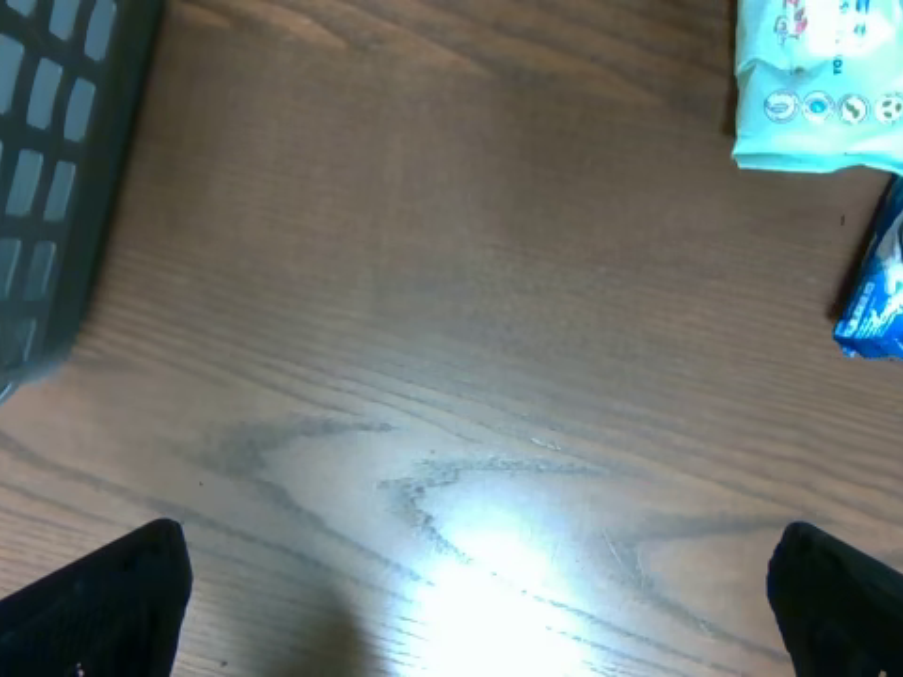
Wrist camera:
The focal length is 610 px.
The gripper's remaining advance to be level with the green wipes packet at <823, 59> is 8.6 inches.
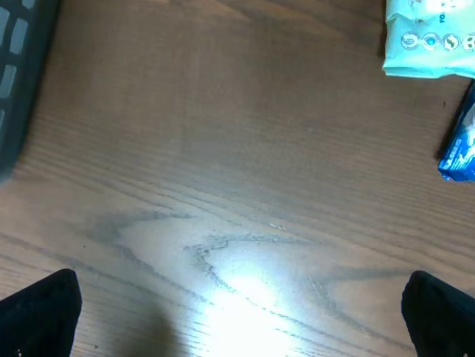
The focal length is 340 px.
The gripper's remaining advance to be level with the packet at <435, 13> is 8.4 inches.
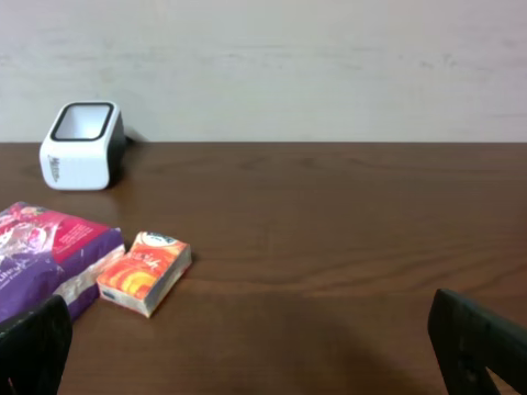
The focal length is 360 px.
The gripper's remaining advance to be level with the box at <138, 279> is 6.5 inches.
